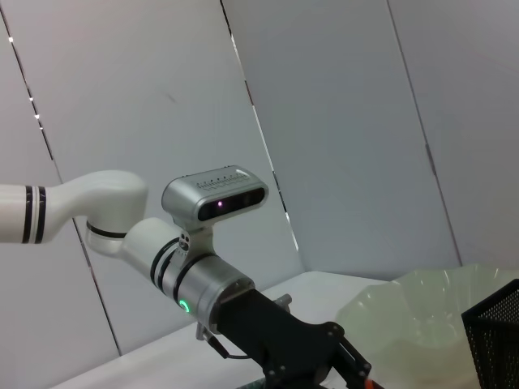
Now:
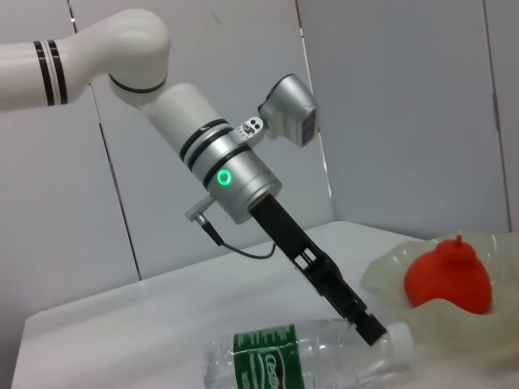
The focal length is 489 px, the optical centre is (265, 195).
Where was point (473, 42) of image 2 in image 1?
[402, 102]
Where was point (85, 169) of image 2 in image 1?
[57, 253]
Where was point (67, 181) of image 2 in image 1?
[41, 266]
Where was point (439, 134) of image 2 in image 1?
[385, 183]
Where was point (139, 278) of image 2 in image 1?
[120, 354]
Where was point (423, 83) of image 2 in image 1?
[365, 139]
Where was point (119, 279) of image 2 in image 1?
[99, 358]
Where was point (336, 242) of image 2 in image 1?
[308, 293]
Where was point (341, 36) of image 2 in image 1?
[288, 102]
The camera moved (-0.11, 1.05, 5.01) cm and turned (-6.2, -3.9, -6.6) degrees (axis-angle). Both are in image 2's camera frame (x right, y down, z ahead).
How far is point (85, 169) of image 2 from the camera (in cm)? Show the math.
Same point in image 1: (57, 253)
Lens distortion: small
With the camera's turn undone = (57, 253) rotated by (6.2, 3.9, 6.6) degrees = (94, 177)
Parallax in x = 94 − 85 = 9 px, too small to triangulate
Depth ≈ 81.7 cm
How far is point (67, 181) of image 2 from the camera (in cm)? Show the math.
Same point in image 1: (41, 266)
Lens distortion: small
With the camera's turn undone = (41, 266) rotated by (6.2, 3.9, 6.6) degrees = (78, 188)
Parallax in x = 78 − 67 = 11 px
Pixels from centre = 78 − 265 = -187 px
Depth = (focal length × move right − pixels from centre × move ahead) ÷ parallax = (489 × (-0.11) − (-187) × 5.01) ÷ 11 = (-53.79 − (-936.87)) ÷ 11 = 883.08 ÷ 11 = 80.3 cm
